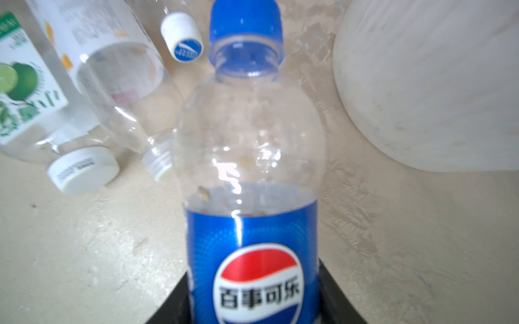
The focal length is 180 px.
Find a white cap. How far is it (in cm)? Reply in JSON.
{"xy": [85, 169], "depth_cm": 13.6}
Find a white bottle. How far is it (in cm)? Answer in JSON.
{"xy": [96, 34], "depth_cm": 12.4}
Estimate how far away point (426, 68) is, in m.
0.110
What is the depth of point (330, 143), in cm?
19.2
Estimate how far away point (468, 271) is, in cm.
18.3
